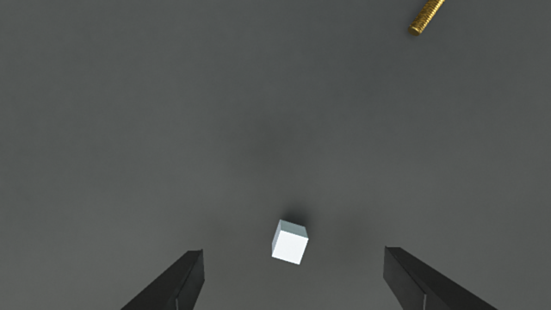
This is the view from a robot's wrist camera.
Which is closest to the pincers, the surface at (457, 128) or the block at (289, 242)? block at (289, 242)
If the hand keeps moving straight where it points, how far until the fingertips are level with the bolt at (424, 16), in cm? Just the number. 8.7
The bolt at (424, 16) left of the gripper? no
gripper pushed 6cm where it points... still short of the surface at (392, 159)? yes
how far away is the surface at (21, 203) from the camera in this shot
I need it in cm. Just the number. 22.3
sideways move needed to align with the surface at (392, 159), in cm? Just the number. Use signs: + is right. 8.7
